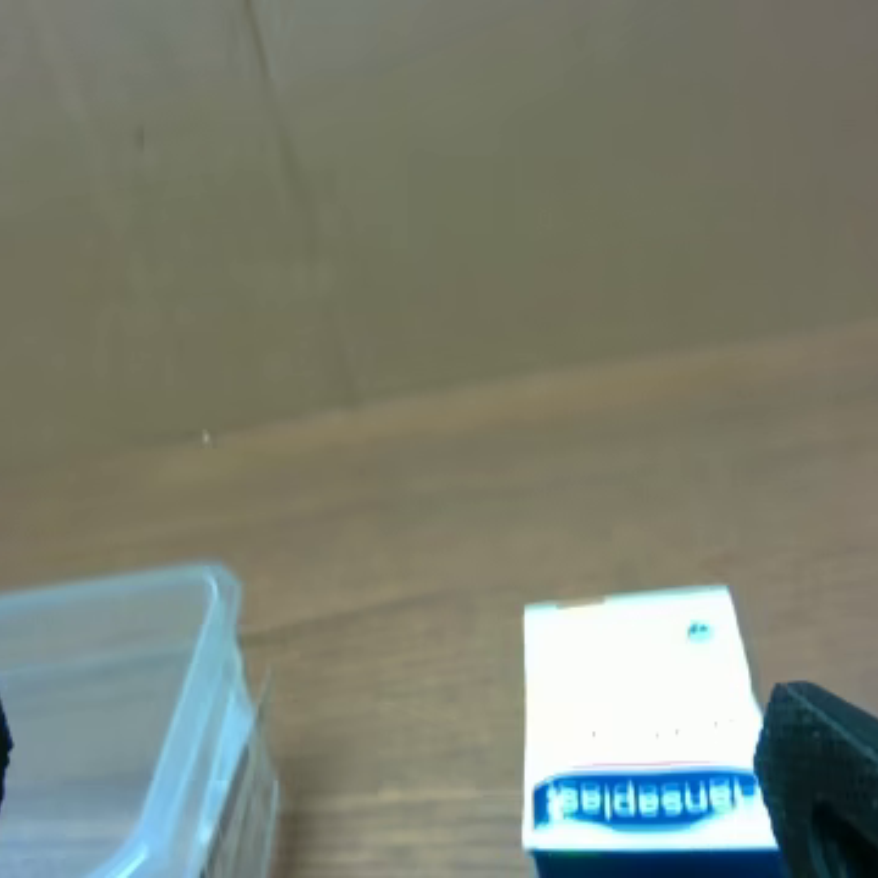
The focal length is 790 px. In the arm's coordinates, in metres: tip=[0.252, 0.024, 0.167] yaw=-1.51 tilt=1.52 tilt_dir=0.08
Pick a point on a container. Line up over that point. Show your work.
Container: pixel (110, 657)
Spot straight below the gripper: below the picture
Gap right in the picture: about -0.134 m
Gap up in the picture: about 0.166 m
Picture right, in the arm's axes = (cos(yaw), sin(yaw)) = (cos(-1.51), sin(-1.51)) = (0.061, -0.998)
Picture up, in the arm's axes = (-sin(yaw), cos(yaw)) = (0.998, 0.061)
Move = gap right * picture right + gap up * picture up = -0.134 * (0.061, -0.998) + 0.166 * (0.998, 0.061) = (0.157, 0.144) m
New position = tip + move = (0.252, 0.024) + (0.157, 0.144) = (0.409, 0.168) m
Distance to move = sqrt(0.157^2 + 0.144^2) = 0.213 m
Lined up before the move (within 0.02 m)? 0.213 >= 0.02, so no
